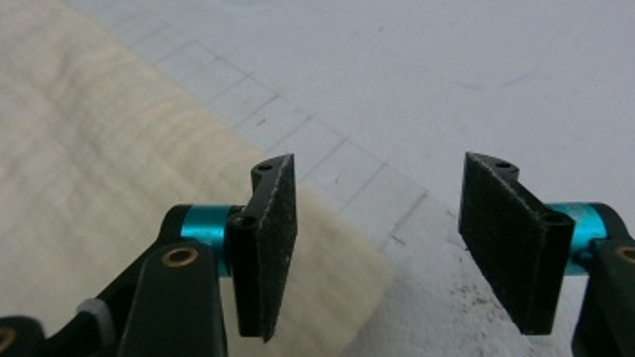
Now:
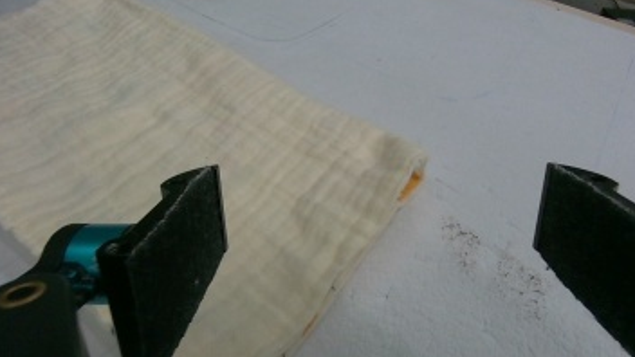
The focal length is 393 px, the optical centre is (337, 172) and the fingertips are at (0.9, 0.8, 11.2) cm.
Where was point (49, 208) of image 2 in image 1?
out of view
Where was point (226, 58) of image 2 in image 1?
[177, 32]
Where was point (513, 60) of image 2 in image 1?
[560, 27]
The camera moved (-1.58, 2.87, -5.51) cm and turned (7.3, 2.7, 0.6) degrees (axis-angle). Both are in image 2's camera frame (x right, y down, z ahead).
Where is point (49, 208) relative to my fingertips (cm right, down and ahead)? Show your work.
In image 1: out of view, so can't triangulate
Depth by eye ~ 16.7 cm
Right of the camera ~ -12.4 cm
Down from the camera ~ 1.6 cm
From the fingertips = (right, down, depth) - fingertips = (-12.4, 1.6, 16.7) - (0.9, 0.8, 11.2) = (-13.3, 0.8, 5.5) cm
Between the fingers? no
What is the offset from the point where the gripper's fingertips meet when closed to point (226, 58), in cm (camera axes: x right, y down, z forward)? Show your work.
In image 1: (177, 32)
Lens distortion: small
With the camera's turn undone = (177, 32) rotated by (-7.3, -2.7, -0.6) degrees = (160, 86)
Disparity in x = 160 - 226 = -66 px
Pixels from centre = 160 - 337 = -177 px
Depth = (focal length * move right - pixels from centre * move ahead) / disparity = (393 * (-1.58) - (-177) * (-5.51)) / (-66) = (-620.94 - 975.27) / (-66) = -1596.21 / (-66) = 24.2 cm
Right of the camera = (x - centre x) * depth / focal length = (226 - 337) * 24.2 / 393 = -6.8 cm
Down from the camera = (y - centre y) * depth / focal length = (58 - 172) * 24.2 / 393 = -7.0 cm
From the fingertips = (right, down, depth) - fingertips = (-6.8, -7.0, 24.2) - (0.9, 0.8, 11.2) = (-7.7, -7.8, 13.0) cm
Between the fingers? no
